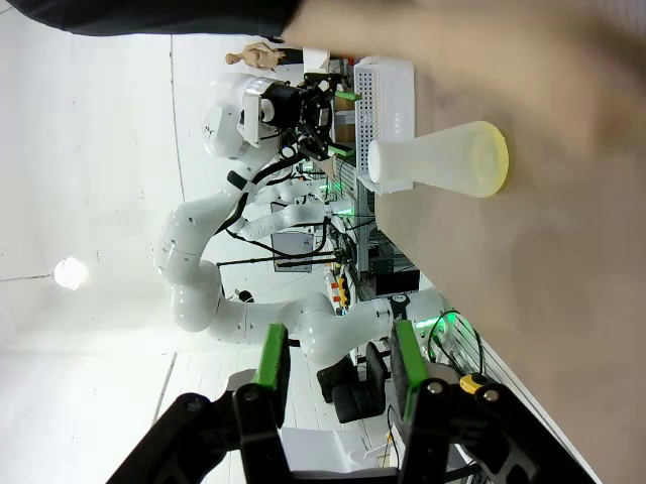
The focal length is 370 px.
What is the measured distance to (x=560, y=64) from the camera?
290 millimetres

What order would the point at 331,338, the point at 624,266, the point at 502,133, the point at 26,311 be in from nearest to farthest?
1. the point at 624,266
2. the point at 502,133
3. the point at 331,338
4. the point at 26,311

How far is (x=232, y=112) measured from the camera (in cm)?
64.6

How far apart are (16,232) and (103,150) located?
1697mm

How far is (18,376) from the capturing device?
2.64m

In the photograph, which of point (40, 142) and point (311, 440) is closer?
point (311, 440)

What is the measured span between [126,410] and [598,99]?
338.8 centimetres

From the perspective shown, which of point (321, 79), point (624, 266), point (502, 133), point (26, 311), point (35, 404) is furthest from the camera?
point (26, 311)

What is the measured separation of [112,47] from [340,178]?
3.27 m

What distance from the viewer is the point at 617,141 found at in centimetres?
24.2

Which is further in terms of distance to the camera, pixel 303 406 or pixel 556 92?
pixel 303 406

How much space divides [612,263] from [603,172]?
85 mm

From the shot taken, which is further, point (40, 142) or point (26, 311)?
point (26, 311)

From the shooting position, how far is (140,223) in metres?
3.99

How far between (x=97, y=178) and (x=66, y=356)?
6.699 ft

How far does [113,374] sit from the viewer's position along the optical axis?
2.93 m

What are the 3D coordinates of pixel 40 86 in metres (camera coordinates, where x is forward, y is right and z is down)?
(3.110, -3.364, -1.914)

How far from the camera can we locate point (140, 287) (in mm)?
4243

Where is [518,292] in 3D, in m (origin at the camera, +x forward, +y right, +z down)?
(0.425, 0.248, 0.058)

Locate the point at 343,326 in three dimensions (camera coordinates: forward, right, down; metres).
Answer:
(0.904, 0.047, 0.197)

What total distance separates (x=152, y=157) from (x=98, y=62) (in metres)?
1.37

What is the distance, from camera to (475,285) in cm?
53.7

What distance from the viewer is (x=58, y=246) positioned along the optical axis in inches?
149.36
